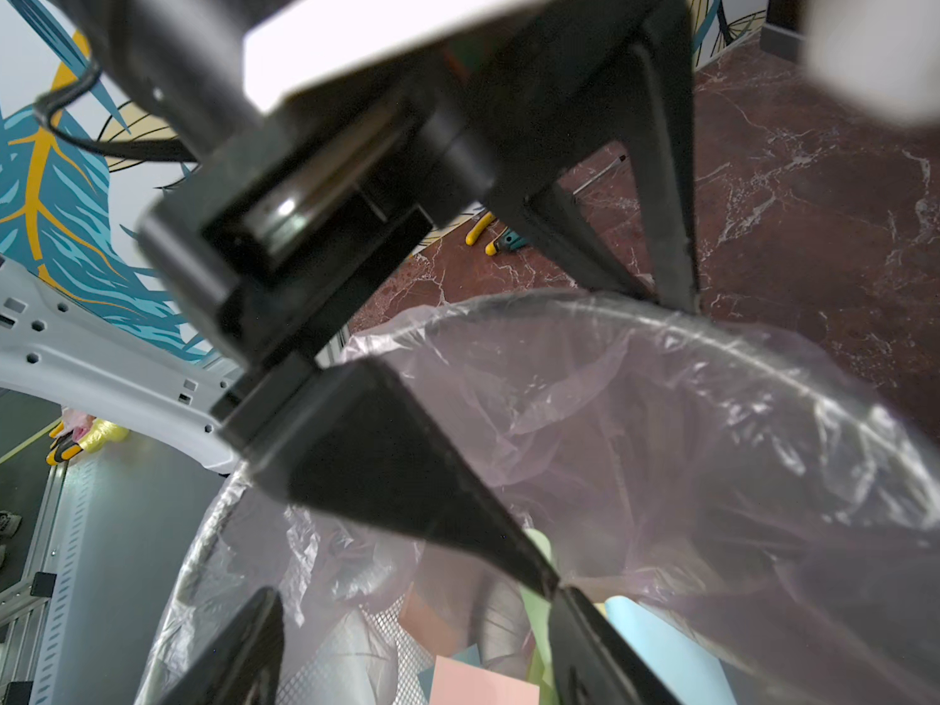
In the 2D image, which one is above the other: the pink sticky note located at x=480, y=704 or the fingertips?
the fingertips
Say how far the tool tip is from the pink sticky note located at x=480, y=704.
15.9 centimetres
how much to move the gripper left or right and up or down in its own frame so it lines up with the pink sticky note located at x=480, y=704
3.2 centimetres to the right, 14.6 centimetres down
